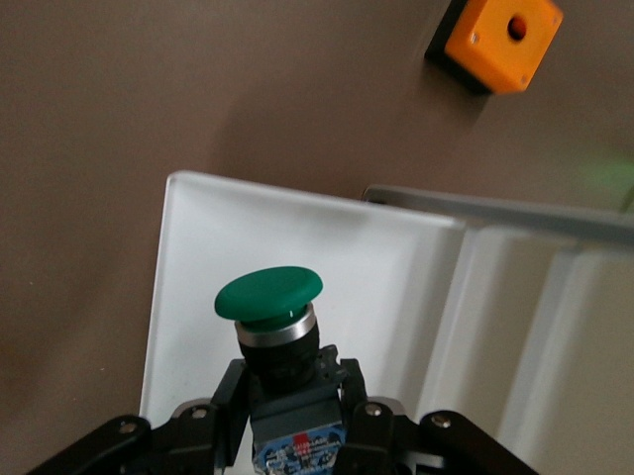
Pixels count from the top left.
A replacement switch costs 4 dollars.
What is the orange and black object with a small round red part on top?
A push-button box
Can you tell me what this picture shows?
Black gripper fingers hold a part with a round green top over a white divided tray, with an orange box on the brown surface behind it.
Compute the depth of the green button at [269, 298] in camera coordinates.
12.7 centimeters
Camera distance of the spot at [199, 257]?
26.4 centimeters
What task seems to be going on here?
A gripper seems to be picking up a green push button or placing it in a white tray.
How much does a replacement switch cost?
A replacement switch costs 4 dollars.
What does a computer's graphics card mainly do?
It mainly produces the images that are shown on the screen.
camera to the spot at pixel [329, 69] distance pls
34.4 centimeters
